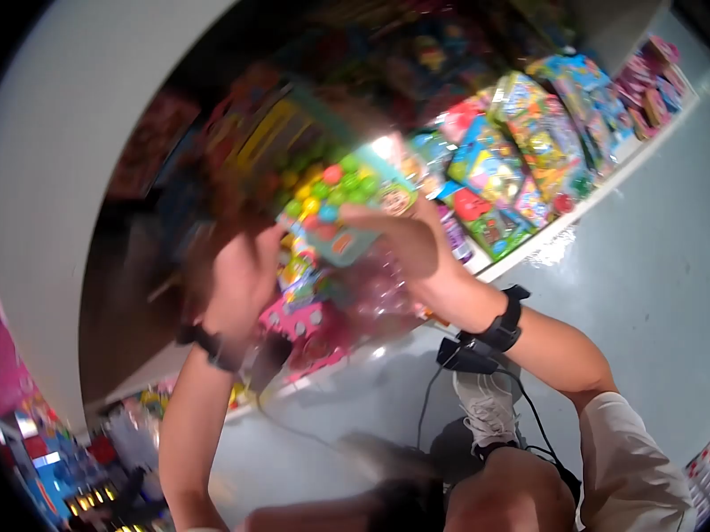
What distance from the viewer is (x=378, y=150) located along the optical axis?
0.239 m

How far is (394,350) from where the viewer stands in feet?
1.753

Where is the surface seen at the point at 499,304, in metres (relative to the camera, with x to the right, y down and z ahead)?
(0.131, 0.035, 0.222)

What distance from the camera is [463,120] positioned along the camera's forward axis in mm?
304

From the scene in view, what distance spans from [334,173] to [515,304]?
0.676 feet

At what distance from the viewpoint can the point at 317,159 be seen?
0.732 ft

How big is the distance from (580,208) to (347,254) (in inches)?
13.89

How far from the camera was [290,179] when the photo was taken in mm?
234

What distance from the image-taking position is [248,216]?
273mm

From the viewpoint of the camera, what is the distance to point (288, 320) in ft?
1.614

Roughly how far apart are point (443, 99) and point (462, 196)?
5.26 inches

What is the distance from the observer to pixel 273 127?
0.220 meters

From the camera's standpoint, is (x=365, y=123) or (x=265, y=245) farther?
(x=265, y=245)

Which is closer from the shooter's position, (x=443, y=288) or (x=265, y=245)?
(x=443, y=288)

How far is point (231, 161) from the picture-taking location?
9.30 inches

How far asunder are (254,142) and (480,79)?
0.984 feet

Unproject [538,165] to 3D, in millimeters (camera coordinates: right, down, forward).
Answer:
(236, -133, 278)

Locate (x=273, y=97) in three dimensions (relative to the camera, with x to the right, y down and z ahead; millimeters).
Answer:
(-77, -153, 206)

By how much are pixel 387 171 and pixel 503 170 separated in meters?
0.185

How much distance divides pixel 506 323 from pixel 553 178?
0.229m
